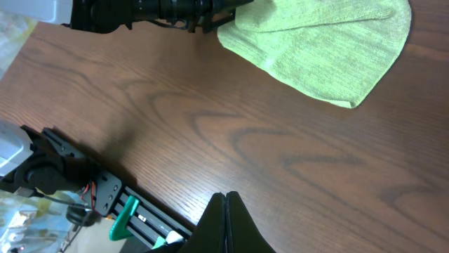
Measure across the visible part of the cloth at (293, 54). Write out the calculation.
Actual size ≈ 26.2 cm
Opposite edges: (237, 54), (399, 54)
Size in pixels = 399 - 237 = 162 px
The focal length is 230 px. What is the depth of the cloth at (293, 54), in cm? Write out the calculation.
Depth = focal length · actual size / size in pixels = 230 · 26.2 / 162 = 37.2 cm
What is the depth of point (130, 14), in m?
0.31
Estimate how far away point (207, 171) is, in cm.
39.8
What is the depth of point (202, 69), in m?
0.46
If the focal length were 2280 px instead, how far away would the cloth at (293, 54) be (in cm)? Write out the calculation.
Depth = focal length · actual size / size in pixels = 2280 · 26.2 / 162 = 368.7 cm
